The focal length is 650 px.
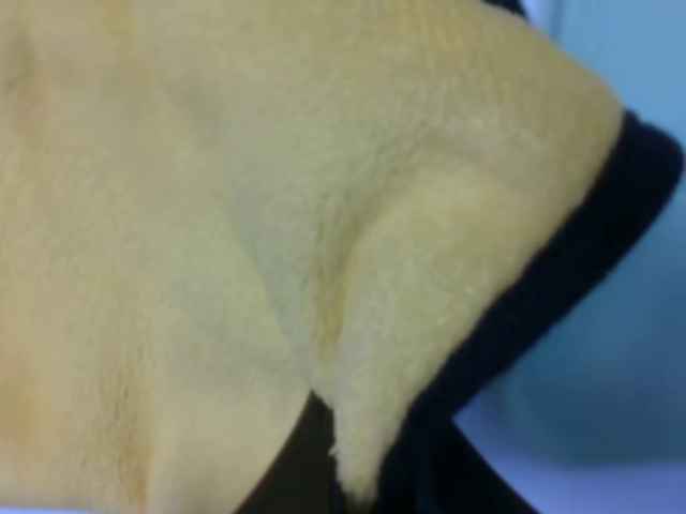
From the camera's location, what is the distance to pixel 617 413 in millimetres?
242

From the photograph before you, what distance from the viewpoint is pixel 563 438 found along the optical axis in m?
0.241

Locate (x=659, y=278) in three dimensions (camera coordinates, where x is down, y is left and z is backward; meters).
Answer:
(0.007, -0.111, -0.232)

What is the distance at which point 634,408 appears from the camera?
0.243 meters

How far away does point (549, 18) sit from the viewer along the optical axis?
20.6cm

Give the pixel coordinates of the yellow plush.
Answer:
(215, 245)

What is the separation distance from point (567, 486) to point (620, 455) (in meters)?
0.023

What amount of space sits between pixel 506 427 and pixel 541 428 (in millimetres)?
13

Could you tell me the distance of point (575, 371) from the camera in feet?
0.774

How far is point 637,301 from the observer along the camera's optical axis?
23.3cm

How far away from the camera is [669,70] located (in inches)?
8.45

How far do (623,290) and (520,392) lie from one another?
0.167ft

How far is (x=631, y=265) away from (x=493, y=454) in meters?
0.083

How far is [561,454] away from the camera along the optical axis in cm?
24.3

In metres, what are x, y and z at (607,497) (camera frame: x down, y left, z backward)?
(0.091, -0.099, -0.250)
